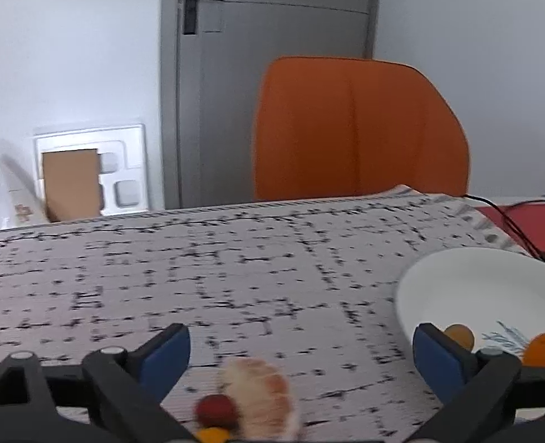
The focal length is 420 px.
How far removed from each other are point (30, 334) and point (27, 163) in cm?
152.4

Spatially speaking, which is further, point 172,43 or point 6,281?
point 172,43

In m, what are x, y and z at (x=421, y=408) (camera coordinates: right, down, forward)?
(0.097, 0.123, 0.240)

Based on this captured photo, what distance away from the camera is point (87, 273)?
1.183 ft

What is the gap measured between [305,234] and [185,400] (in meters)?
0.24

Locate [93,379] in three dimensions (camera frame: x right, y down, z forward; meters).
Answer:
(-0.040, 0.035, 0.081)

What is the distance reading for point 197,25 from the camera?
4.791 ft

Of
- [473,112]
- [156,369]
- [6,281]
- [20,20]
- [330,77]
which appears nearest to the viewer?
[156,369]

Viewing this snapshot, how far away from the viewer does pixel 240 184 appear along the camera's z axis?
5.880 ft

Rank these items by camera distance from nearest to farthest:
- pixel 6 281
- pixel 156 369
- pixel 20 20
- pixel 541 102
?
pixel 156 369 → pixel 6 281 → pixel 541 102 → pixel 20 20

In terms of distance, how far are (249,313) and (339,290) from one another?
0.269ft

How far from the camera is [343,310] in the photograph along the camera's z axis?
33.0 centimetres

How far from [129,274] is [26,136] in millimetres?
1465

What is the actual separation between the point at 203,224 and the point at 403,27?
54.42 inches

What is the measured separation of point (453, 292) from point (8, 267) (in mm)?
427

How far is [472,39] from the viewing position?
1.09m

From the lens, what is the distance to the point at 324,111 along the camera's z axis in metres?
0.75

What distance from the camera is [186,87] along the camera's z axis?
5.117 feet

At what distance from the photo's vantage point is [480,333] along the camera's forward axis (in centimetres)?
30.1

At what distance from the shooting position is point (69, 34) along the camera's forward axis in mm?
1345

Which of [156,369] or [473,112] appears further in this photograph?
[473,112]

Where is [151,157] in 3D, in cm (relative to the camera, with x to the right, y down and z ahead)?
(-50.1, -26.4, 165.1)

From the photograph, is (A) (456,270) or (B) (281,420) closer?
(B) (281,420)
